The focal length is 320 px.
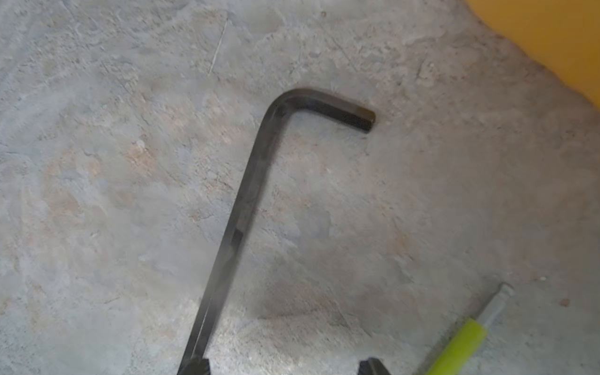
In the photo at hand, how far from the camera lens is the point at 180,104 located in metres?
0.137

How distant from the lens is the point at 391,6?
0.134 meters

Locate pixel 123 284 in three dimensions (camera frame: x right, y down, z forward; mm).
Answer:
(-80, 41, 139)

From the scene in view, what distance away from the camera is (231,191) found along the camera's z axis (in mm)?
137

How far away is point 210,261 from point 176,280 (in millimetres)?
17

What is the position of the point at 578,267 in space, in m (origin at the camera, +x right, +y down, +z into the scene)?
(0.111, 0.030, 0.133)

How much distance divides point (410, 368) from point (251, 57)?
14.1 centimetres

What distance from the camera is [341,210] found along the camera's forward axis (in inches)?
5.34

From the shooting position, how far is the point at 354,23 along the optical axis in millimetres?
134

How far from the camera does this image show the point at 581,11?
9.6cm

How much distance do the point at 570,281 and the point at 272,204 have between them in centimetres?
12.4

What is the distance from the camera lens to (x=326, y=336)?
0.136 m

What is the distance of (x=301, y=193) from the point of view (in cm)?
13.6

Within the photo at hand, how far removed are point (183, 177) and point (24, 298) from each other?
3.64 inches

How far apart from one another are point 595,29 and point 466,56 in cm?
4.0

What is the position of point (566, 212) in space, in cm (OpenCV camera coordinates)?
(10.7, 0.9, 13.2)

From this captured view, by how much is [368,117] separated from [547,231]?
8.4 cm

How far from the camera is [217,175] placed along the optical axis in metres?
0.137
